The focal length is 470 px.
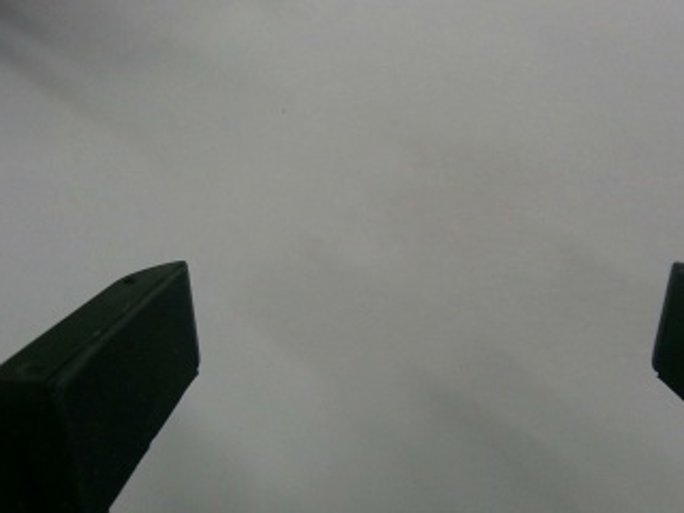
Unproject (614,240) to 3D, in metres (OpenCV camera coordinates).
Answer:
(0.108, -0.006, 0.175)

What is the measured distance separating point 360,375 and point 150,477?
8.0 cm

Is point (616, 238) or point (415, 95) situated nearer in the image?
point (616, 238)

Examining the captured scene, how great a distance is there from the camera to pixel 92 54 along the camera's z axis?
0.951 feet

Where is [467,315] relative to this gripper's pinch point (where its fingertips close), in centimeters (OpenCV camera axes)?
(2.9, 1.4, 6.0)

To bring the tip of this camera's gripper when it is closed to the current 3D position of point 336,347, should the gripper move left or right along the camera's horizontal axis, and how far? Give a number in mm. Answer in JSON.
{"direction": "left", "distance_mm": 20}

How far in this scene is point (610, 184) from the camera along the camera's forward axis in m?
0.187

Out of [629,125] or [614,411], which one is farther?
[629,125]

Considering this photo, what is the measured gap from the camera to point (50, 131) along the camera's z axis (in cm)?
26.2

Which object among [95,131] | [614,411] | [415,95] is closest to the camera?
[614,411]

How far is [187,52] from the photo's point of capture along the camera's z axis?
276 mm

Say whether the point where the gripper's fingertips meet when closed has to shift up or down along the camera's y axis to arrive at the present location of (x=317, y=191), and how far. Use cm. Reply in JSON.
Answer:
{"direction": "up", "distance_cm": 3.8}

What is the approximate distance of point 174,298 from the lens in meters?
0.087

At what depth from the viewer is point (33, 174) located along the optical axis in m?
0.248

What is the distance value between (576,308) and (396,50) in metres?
0.164

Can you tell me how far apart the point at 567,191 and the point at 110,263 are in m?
0.201

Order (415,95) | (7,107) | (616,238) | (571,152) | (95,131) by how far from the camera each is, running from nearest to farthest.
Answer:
(616,238) < (571,152) < (415,95) < (95,131) < (7,107)

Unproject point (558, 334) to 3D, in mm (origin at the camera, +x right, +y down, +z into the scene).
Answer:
(79, 28, 162)

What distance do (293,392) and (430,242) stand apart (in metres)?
0.079

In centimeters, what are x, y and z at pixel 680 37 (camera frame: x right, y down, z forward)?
(17.0, -11.0, 21.9)

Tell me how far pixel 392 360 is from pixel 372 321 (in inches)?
0.66

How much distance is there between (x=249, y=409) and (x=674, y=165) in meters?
0.199

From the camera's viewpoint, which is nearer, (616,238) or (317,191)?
(616,238)

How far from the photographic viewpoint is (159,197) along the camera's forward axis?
0.226 meters

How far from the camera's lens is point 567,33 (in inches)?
9.17

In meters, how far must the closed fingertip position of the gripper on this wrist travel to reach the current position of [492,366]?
0.069

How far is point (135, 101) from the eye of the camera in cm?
26.2
